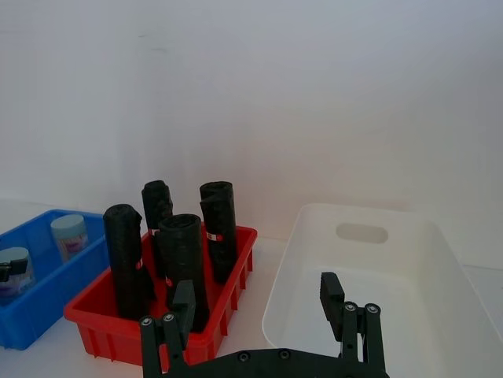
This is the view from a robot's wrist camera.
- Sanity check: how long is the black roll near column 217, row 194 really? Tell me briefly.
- Probably 6.2 inches.
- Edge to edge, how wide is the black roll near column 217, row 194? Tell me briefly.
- Maybe 1.6 inches.
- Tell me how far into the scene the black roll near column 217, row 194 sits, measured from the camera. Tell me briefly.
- Around 16.8 inches.
